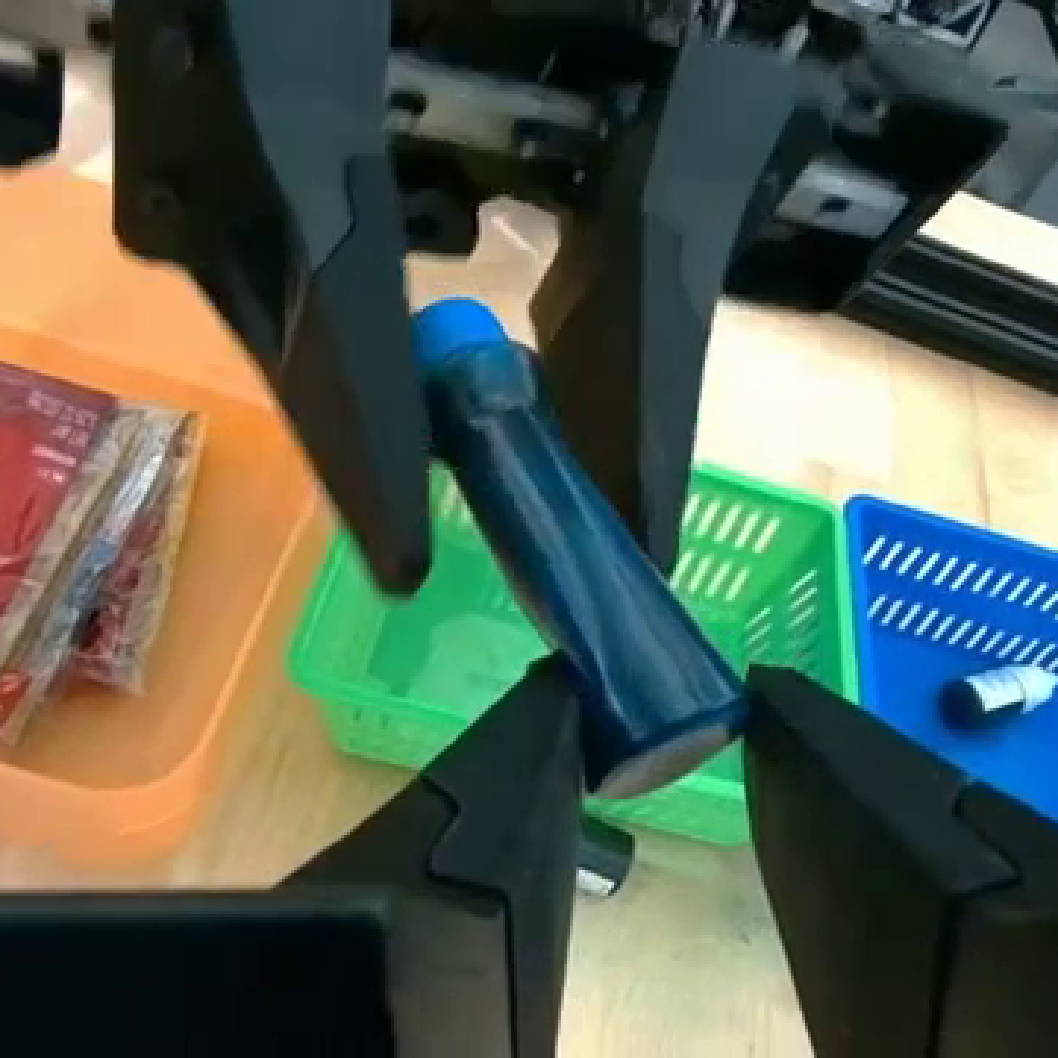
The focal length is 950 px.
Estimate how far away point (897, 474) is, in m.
0.41
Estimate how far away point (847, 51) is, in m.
0.15
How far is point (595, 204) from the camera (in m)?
0.14
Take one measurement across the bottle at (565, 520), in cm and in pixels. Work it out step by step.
Real size ~ 6.2 cm
Edges: (466, 301), (682, 775)
Size in pixels = sqrt((682 - 466)**2 + (775 - 301)**2) = 521 px
